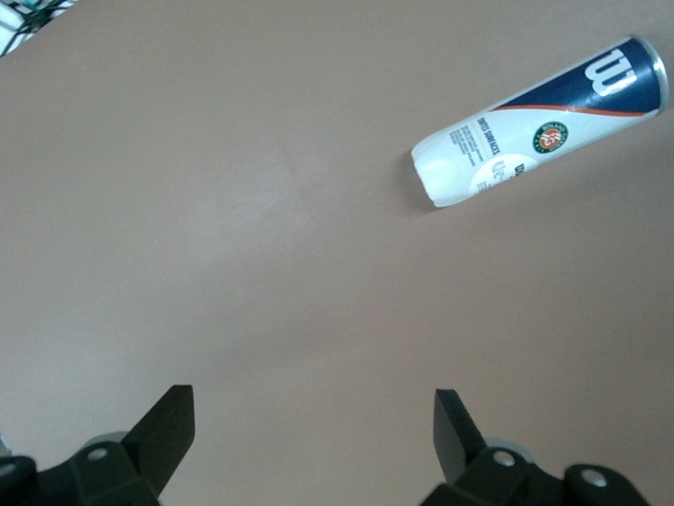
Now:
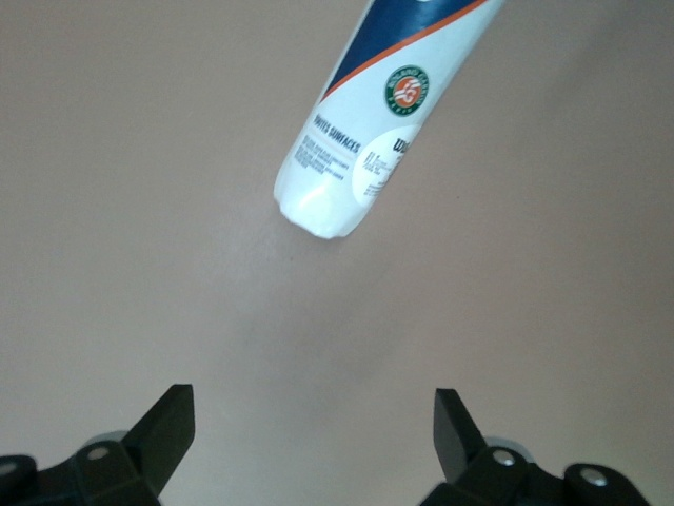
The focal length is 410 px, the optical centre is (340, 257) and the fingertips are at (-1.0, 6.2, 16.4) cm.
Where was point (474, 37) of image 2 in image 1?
[608, 132]
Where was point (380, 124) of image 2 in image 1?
[520, 147]
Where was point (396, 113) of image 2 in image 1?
[534, 147]
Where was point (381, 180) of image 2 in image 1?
[492, 184]
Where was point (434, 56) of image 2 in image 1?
[579, 127]
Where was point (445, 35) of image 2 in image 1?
[594, 120]
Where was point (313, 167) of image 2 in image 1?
[460, 147]
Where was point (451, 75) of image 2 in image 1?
[580, 145]
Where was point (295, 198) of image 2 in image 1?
[432, 159]
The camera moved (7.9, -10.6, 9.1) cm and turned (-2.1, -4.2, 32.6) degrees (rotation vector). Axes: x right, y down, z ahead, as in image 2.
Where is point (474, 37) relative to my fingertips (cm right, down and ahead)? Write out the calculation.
Same point in image 1: (608, 132)
Lens distortion: small
With the camera's turn undone = (608, 132) rotated by (2.1, 4.2, -32.6) degrees = (533, -32)
Parallax in y = -32 - 37 = -69 px
Pixels from centre = -32 - 257 = -289 px
Depth = (focal length * move down - pixels from centre * move ahead) / parallax = (410 * (-10.6) - (-289) * 9.1) / (-69) = (-4346 - (-2629.9)) / (-69) = -1716.1 / (-69) = 24.9 cm
Right of the camera ~ 8.2 cm
Down from the camera ~ -13.5 cm
Offset = (right, down, depth) - fingertips = (8.2, -13.5, 24.9) - (-1.0, 6.2, 16.4) = (9.2, -19.7, 8.5) cm
Between the fingers? no
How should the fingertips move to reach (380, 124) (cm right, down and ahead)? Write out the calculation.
Same point in image 1: (520, 147)
Lens distortion: small
With the camera's turn undone = (520, 147) rotated by (2.1, 4.2, -32.6) degrees = (461, 36)
Parallax in y = 36 - 124 = -88 px
Pixels from centre = 36 - 257 = -221 px
Depth = (focal length * move down - pixels from centre * move ahead) / parallax = (410 * (-10.6) - (-221) * 9.1) / (-88) = (-4346 - (-2011.1)) / (-88) = -2334.9 / (-88) = 26.5 cm
Right of the camera = (x - centre x) * depth / focal length = (380 - 340) * 26.5 / 410 = 2.6 cm
Down from the camera = (y - centre y) * depth / focal length = (124 - 257) * 26.5 / 410 = -8.6 cm
Offset = (right, down, depth) - fingertips = (2.6, -8.6, 26.5) - (-1.0, 6.2, 16.4) = (3.6, -14.8, 10.1) cm
Between the fingers? no
